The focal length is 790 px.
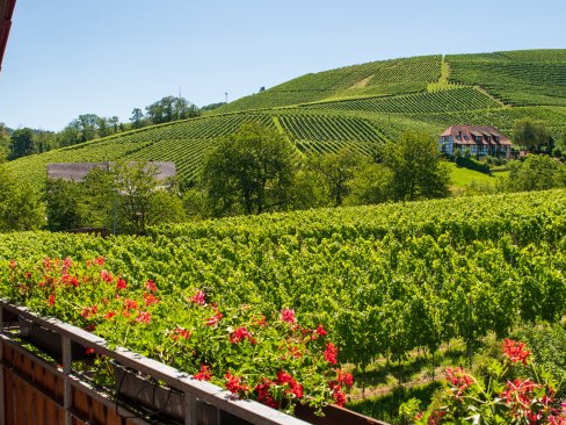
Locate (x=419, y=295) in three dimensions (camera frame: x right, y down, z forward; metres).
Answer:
(2.07, 1.26, 12.04)

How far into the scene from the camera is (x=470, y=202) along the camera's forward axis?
3710 cm

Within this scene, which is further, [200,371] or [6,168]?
[6,168]

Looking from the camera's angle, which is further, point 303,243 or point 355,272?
point 303,243

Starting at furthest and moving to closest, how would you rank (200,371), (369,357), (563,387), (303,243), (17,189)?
(17,189) → (303,243) → (369,357) → (563,387) → (200,371)

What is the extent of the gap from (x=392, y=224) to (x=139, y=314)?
24519 millimetres

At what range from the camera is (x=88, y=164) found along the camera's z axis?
5685 centimetres

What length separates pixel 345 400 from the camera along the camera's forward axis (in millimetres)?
2011

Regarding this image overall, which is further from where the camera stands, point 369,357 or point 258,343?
point 369,357

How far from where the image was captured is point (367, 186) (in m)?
57.9

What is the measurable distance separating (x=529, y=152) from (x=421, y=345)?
224ft

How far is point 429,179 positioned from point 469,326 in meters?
46.5

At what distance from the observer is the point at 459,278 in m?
13.6

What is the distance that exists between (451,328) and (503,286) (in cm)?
126

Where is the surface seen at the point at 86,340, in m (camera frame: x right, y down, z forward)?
(-0.66, 0.43, 2.62)

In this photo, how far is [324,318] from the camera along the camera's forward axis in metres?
10.7

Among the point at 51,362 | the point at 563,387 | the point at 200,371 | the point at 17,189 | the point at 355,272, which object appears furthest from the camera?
the point at 17,189

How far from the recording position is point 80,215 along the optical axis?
5136 centimetres

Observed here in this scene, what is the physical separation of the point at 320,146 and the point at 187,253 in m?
55.2

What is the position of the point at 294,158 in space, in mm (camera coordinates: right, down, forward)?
(792, -3886, 57001)

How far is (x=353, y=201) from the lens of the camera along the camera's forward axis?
58.8 metres

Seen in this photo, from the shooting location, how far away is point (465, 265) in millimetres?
16032

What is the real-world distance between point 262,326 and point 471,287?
35.4ft
